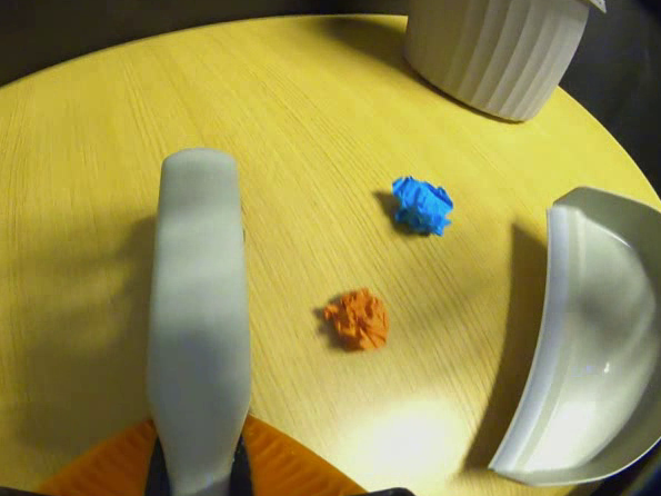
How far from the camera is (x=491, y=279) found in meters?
0.223

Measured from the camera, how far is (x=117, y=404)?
0.137m

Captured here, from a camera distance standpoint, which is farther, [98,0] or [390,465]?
[98,0]

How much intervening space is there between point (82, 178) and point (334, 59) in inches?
10.80

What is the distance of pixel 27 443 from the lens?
0.358ft

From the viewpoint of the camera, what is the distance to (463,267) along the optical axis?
0.222 meters

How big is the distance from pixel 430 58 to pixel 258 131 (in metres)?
0.223

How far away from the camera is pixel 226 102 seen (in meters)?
0.251

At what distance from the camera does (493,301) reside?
216 mm

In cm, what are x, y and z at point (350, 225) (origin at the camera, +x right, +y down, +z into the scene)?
(1.3, -1.5, 21.6)

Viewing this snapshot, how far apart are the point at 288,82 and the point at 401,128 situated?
0.104 metres

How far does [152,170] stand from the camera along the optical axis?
20.6 cm

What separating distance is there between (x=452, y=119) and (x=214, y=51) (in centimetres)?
23.9

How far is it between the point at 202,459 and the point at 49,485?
5.0cm

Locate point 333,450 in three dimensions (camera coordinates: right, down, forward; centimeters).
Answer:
(1.1, 11.4, 15.5)

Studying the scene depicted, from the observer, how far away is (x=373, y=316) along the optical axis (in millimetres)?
184

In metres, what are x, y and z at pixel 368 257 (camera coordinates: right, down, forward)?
(0.023, 0.006, 0.209)

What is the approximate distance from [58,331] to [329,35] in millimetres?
429

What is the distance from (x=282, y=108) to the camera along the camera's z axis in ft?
0.846

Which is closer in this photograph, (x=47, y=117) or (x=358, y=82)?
(x=47, y=117)

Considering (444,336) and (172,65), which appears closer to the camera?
(444,336)
